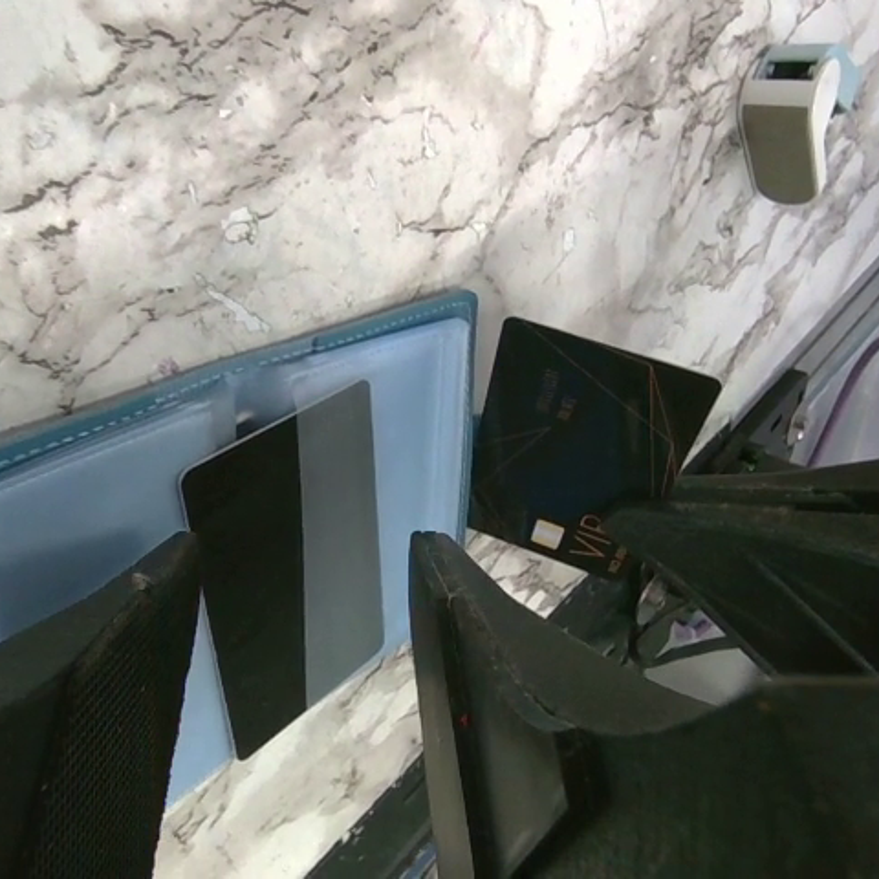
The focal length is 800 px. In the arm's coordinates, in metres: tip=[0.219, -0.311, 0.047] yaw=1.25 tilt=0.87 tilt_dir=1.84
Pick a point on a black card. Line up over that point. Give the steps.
Black card: at (596, 411)
Where the gripper would land: (223, 503)
Error right in the picture ≈ 0.100 m
Error up in the picture ≈ 0.001 m
Picture right, in the arm's axes = (cos(yaw), sin(yaw)) = (cos(1.25), sin(1.25)) = (0.315, 0.949)
Picture up, in the arm's axes = (-sin(yaw), cos(yaw)) = (-0.949, 0.315)
Move = error right · picture right + error up · picture up = 0.100 · (0.315, 0.949) + 0.001 · (-0.949, 0.315) = (0.031, 0.095) m
Target = tip + move = (0.219, -0.311) + (0.031, 0.095) = (0.250, -0.216) m
Distance to move = √(0.031² + 0.095²) = 0.100 m
Lined up to begin with (within 0.02 m)? 0.100 ≥ 0.02, so no
